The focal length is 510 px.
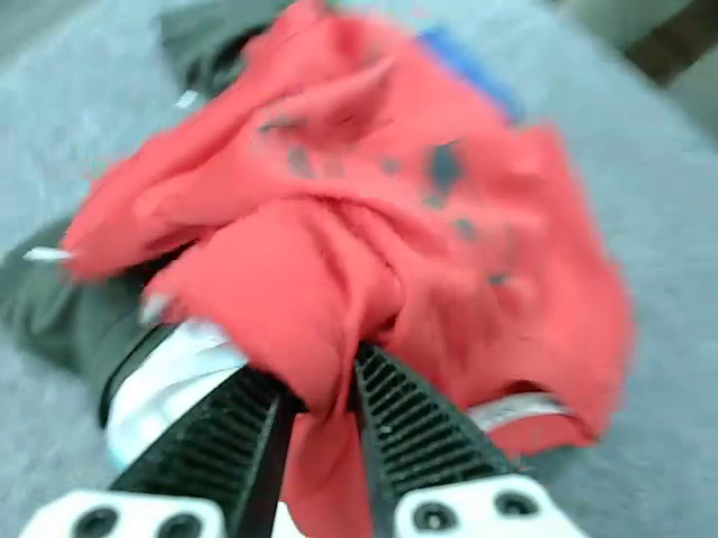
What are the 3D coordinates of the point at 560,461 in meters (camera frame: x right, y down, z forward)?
(0.120, 0.111, 0.286)

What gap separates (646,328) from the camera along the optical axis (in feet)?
0.99

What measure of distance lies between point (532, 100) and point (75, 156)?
1.007 feet

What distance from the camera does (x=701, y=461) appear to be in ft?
0.94

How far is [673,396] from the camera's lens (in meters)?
0.29

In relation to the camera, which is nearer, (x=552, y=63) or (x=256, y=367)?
(x=256, y=367)

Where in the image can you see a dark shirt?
[67,308]

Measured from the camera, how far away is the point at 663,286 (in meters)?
0.31

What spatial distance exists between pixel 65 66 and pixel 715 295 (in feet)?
1.48

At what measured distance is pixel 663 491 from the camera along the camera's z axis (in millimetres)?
281

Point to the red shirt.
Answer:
(449, 224)

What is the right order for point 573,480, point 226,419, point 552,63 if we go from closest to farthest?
point 226,419 < point 573,480 < point 552,63

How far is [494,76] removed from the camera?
34.4 centimetres

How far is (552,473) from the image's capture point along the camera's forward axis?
0.933 feet

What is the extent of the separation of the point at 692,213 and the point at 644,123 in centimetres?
6.4

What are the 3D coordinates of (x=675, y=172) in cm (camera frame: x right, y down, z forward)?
(20.6, -5.7, 32.0)

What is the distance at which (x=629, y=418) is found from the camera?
0.29 m

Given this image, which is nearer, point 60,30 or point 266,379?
point 266,379

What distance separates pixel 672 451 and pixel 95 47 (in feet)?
1.49
